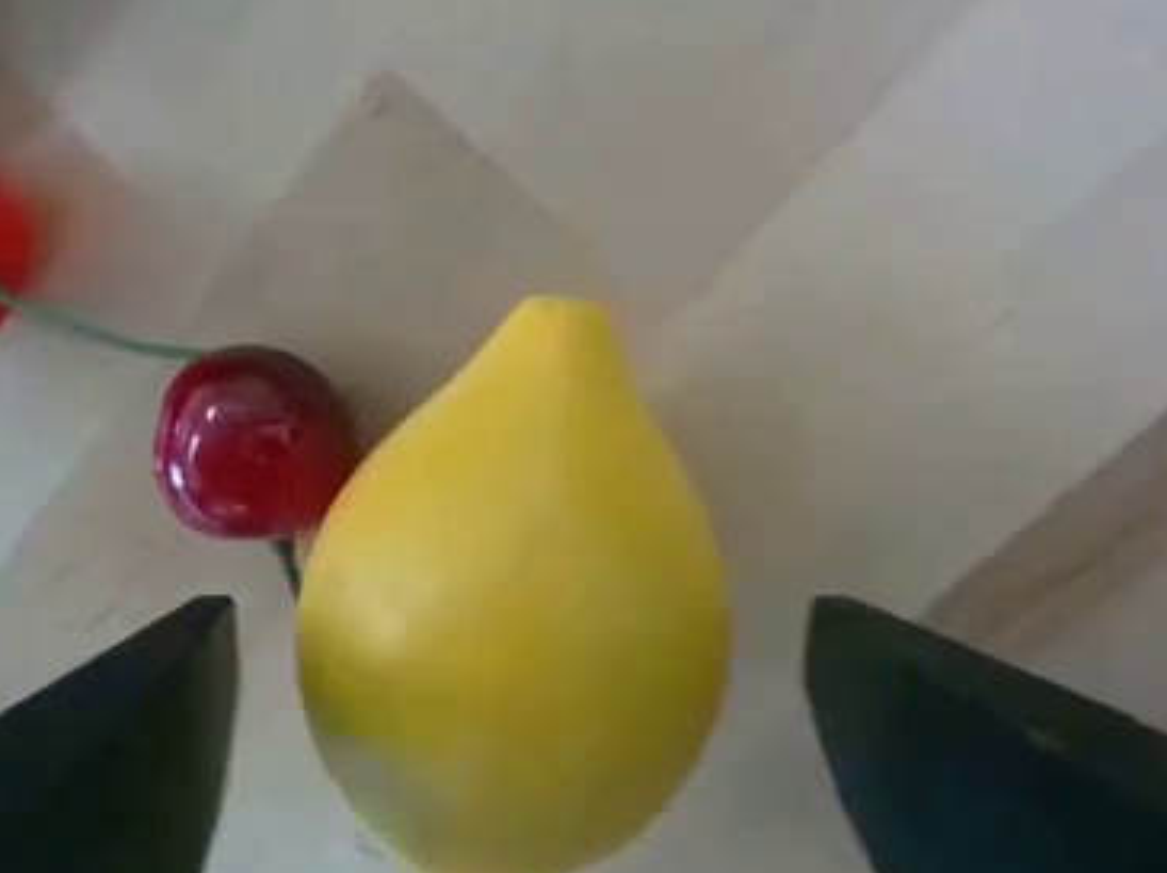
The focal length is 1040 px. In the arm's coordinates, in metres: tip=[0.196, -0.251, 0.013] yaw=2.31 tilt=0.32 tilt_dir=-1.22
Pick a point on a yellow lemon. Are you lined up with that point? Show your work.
Yellow lemon: at (513, 602)
Going straight down, the gripper lands at: (555, 647)
Offset right in the picture ≈ 0.000 m
Offset up in the picture ≈ 0.013 m
Picture right, in the arm's axes = (cos(yaw), sin(yaw)) = (cos(2.31), sin(2.31)) = (-0.674, 0.739)
Picture up, in the arm's axes = (-sin(yaw), cos(yaw)) = (-0.739, -0.674)
Move = offset right * picture right + offset up * picture up = 0.000 * (-0.674, 0.739) + 0.013 * (-0.739, -0.674) = (-0.010, -0.009) m
Goal = tip + move = (0.196, -0.251) + (-0.010, -0.009) = (0.186, -0.260) m
Distance to move = sqrt((-0.010)^2 + (-0.009)^2) = 0.013 m
Lined up (within 0.02 m)? 0.013 < 0.02, so yes
